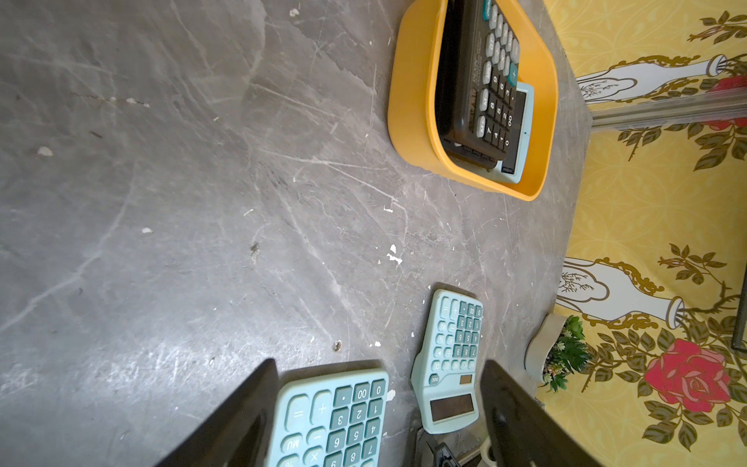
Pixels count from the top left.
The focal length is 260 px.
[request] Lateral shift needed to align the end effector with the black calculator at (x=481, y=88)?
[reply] right: 9.1 centimeters
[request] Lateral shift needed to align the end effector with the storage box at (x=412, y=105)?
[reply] right: 2.9 centimeters
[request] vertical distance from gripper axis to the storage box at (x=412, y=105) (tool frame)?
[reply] up: 7.5 centimeters
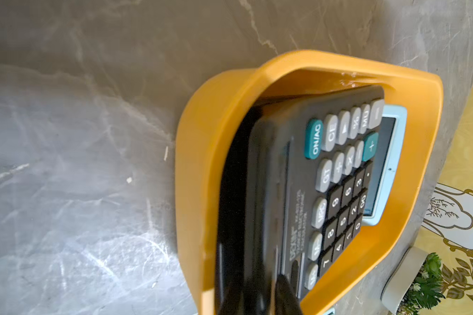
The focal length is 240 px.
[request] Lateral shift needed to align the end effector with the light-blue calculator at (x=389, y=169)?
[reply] right: 12.8 centimeters
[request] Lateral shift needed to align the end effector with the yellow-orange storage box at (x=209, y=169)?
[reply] left: 1.6 centimeters
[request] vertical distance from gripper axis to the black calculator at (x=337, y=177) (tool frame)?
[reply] up: 1.8 centimeters
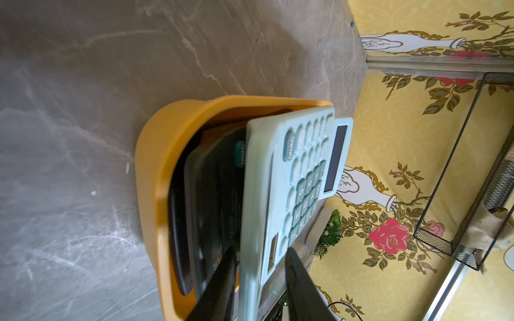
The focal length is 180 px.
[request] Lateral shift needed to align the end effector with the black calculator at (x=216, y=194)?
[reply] left: 2.3 centimeters
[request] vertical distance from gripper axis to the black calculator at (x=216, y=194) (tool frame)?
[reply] up: 2.7 centimeters
